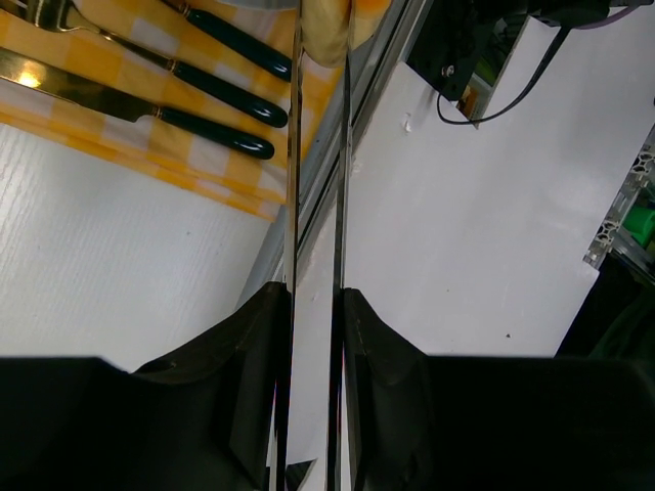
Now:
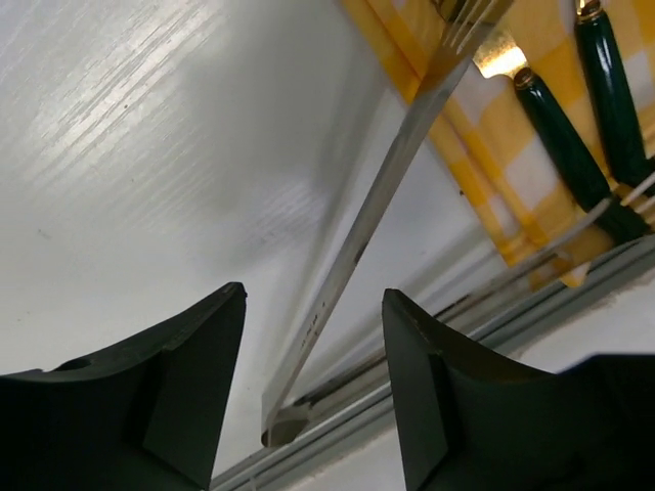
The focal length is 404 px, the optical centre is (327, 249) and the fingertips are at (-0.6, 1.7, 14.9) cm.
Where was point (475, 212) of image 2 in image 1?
[195, 193]
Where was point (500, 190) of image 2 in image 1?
[193, 175]
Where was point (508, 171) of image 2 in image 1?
[190, 162]
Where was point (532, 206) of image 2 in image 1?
[222, 173]
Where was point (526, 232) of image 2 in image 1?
[234, 189]
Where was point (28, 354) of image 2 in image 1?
out of view
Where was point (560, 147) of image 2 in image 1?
[218, 133]
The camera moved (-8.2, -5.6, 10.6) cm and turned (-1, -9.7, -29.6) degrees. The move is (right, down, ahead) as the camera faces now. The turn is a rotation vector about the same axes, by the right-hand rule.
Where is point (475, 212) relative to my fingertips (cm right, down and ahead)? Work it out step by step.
Match in image 1: (195, 193)
Lens distortion: small
Without the rotation = (195, 193) rotated by (1, 9.7, 29.6) degrees = (309, 149)
Parallax in x = 309 - 475 = -166 px
Pixels from centre = 309 - 327 = -18 px
Depth = (focal length · move right - pixels from centre · move ahead) / parallax = (404 · (-8.2) - (-18) · 10.6) / (-166) = (-3312.8 - (-190.8)) / (-166) = -3122 / (-166) = 18.8 cm
Right of the camera = (x - centre x) · depth / focal length = (475 - 327) · 18.8 / 404 = 6.9 cm
Down from the camera = (y - centre y) · depth / focal length = (212 - 249) · 18.8 / 404 = -1.7 cm
From the fingertips = (right, down, depth) - fingertips = (6.9, -1.7, 18.8) - (-0.6, 1.7, 14.9) = (7.5, -3.4, 3.9) cm
Would the fingertips close on that exact spot? no
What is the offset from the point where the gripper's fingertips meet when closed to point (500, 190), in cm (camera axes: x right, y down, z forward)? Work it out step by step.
Match in image 1: (193, 175)
Lens distortion: small
Without the rotation = (193, 175) rotated by (1, 9.7, 29.6) degrees = (316, 132)
Parallax in x = 316 - 500 = -184 px
Pixels from centre = 316 - 327 = -11 px
Depth = (focal length · move right - pixels from centre · move ahead) / parallax = (404 · (-8.2) - (-11) · 10.6) / (-184) = (-3312.8 - (-116.6)) / (-184) = -3196.2 / (-184) = 17.4 cm
Right of the camera = (x - centre x) · depth / focal length = (500 - 327) · 17.4 / 404 = 7.5 cm
Down from the camera = (y - centre y) · depth / focal length = (190 - 249) · 17.4 / 404 = -2.5 cm
From the fingertips = (right, down, depth) - fingertips = (7.5, -2.5, 17.4) - (-0.6, 1.7, 14.9) = (8.1, -4.2, 2.5) cm
Would the fingertips close on that exact spot? no
